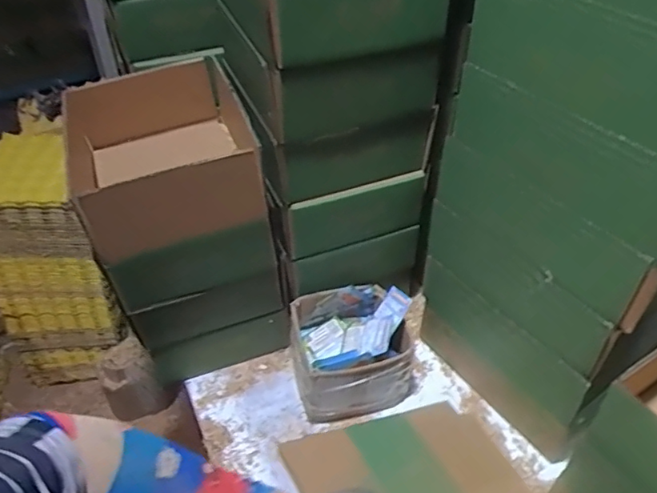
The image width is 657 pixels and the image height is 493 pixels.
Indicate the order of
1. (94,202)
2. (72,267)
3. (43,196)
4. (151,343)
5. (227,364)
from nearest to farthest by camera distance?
1. (94,202)
2. (151,343)
3. (227,364)
4. (43,196)
5. (72,267)

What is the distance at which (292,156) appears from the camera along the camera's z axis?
0.622m

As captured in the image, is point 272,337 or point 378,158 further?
point 272,337

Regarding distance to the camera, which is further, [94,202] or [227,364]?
[227,364]

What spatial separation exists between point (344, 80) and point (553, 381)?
15.93 inches

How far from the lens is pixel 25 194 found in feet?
3.842

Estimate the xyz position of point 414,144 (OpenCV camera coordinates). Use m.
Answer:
(0.107, -0.126, 0.682)

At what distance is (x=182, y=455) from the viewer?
43.7cm

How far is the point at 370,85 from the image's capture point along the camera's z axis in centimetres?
59.3

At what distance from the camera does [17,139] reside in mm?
1263

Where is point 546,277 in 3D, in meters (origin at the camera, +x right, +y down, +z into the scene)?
(0.222, 0.031, 0.563)

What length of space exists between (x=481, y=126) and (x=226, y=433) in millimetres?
493

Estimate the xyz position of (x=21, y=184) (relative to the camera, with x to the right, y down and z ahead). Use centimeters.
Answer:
(-66.2, -13.4, 119.0)

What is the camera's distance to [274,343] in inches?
31.63

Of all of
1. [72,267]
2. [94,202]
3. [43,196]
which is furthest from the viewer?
[72,267]

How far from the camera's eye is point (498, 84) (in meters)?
0.515

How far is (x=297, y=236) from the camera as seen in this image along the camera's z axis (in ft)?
2.294

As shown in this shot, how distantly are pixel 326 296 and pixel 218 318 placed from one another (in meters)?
0.146

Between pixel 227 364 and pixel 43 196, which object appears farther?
pixel 43 196

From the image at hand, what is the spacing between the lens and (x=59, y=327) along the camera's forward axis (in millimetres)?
1415

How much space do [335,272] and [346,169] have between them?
0.558ft

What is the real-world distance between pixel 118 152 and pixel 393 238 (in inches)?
15.42

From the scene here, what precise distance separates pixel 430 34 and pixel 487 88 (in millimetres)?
98
